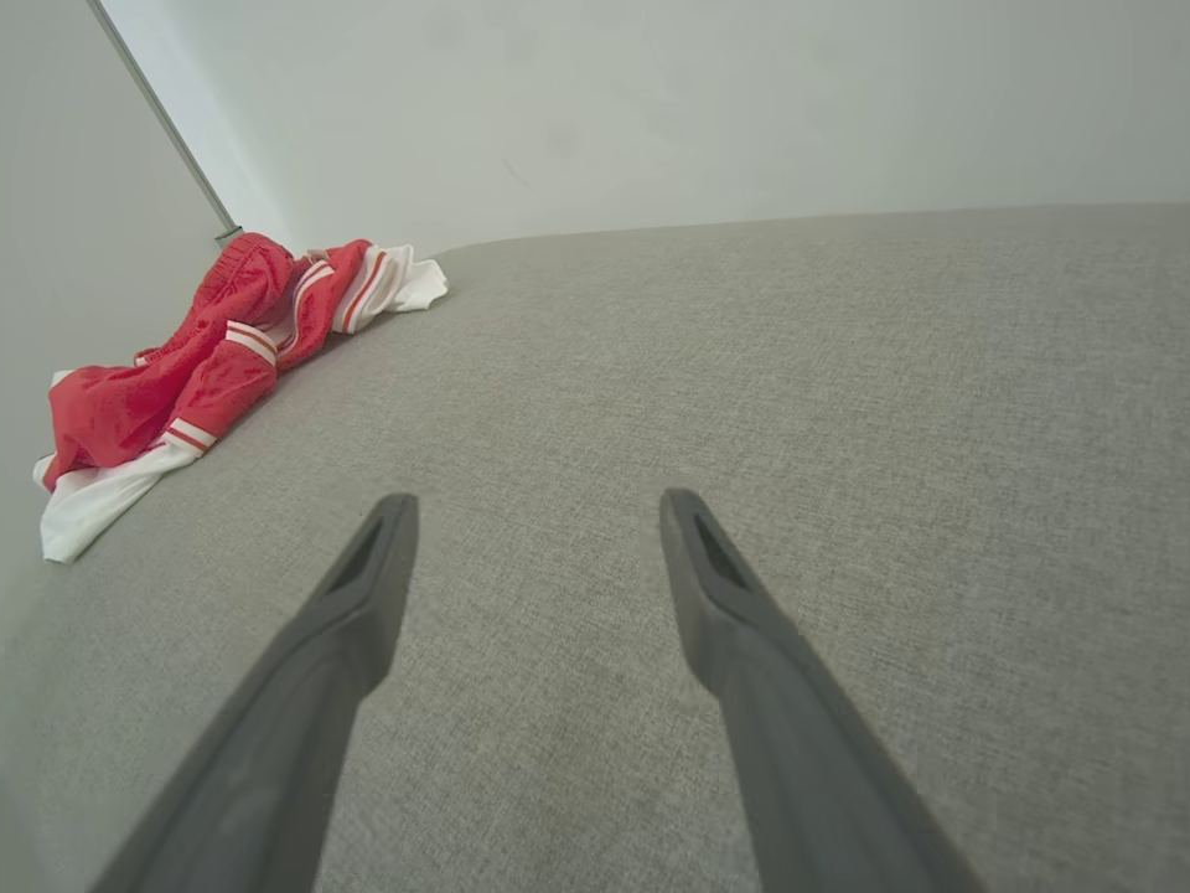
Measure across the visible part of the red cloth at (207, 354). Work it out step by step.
Actual span ≈ 26.9 cm
Edges: (44, 486), (340, 248)
Span in pixels = √((340 - 44)² + (486 - 248)²) = 380 px
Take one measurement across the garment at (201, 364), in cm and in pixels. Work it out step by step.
Actual span ≈ 29.0 cm
Edges: (39, 481), (371, 244)
Span in pixels = √((371 - 39)² + (481 - 244)²) = 408 px
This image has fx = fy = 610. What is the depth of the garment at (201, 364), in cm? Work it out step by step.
Distance from the camera = focal length × actual span / span in pixels = 610 × 29.0 / 408 = 43.4 cm
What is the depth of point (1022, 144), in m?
0.408
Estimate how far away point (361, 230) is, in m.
0.922
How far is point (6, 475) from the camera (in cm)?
85.3
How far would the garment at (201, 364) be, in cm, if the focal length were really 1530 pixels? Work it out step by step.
Distance from the camera = focal length × actual span / span in pixels = 1530 × 29.0 / 408 = 108.8 cm
